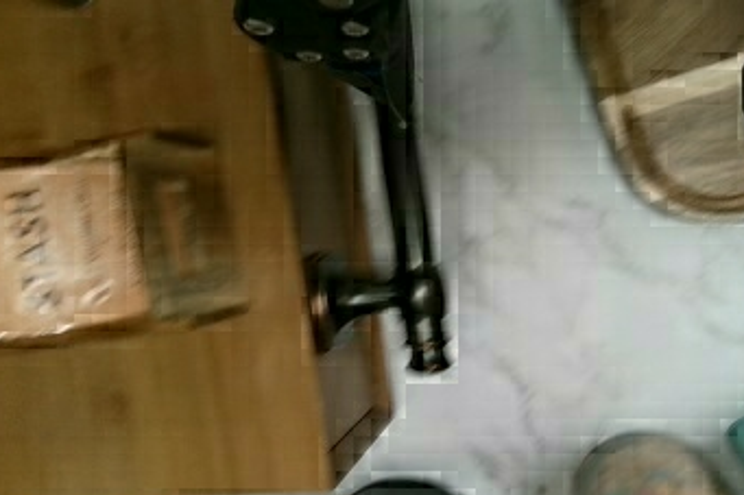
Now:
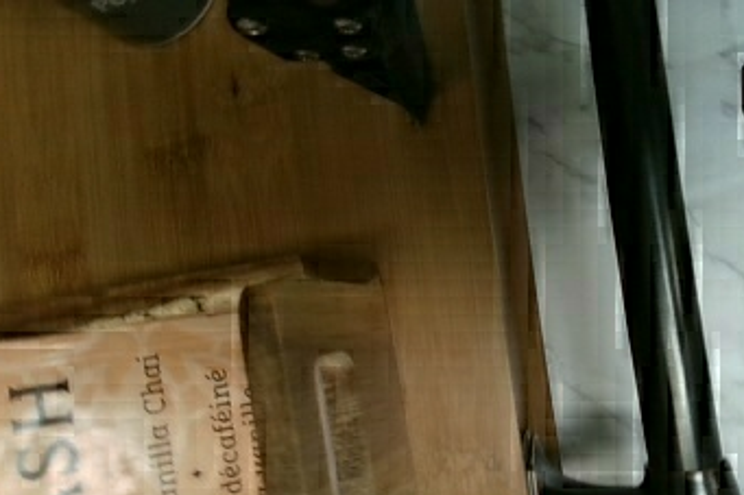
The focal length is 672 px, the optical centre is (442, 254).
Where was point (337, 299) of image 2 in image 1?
[177, 152]
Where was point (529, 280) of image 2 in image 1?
[354, 166]
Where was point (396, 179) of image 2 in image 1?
[223, 90]
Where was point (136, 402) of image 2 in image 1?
[72, 203]
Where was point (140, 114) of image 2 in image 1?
[70, 50]
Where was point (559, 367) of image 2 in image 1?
[377, 226]
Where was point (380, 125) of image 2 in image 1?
[213, 58]
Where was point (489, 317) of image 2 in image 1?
[277, 170]
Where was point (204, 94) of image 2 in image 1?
[108, 38]
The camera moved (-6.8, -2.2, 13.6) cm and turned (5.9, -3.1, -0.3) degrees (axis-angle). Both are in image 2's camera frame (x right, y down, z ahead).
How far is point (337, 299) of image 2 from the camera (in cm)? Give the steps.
Same point in image 1: (177, 152)
Lens distortion: small
Without the rotation = (177, 152) rotated by (-5.9, 3.1, 0.3) degrees = (221, 222)
Shift in x = 221 - 337 = -116 px
Pixels from centre = 221 - 442 = -221 px
Depth = (focal length × move right - pixels from centre × move ahead) / shift = (672 × (-6.8) - (-221) × 13.6) / (-116) = (-4569.6 - (-3005.6)) / (-116) = -1564 / (-116) = 13.5 cm
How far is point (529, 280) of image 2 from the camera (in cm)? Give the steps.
Same point in image 1: (354, 166)
Lens distortion: small
Without the rotation = (354, 166) rotated by (-5.9, 3.1, 0.3) degrees = (392, 236)
Shift in x = 392 - 529 = -137 px
Pixels from centre = 392 - 442 = -50 px
Depth = (focal length × move right - pixels from centre × move ahead) / shift = (672 × (-6.8) - (-50) × 13.6) / (-137) = (-4569.6 - (-680)) / (-137) = -3889.6 / (-137) = 28.4 cm
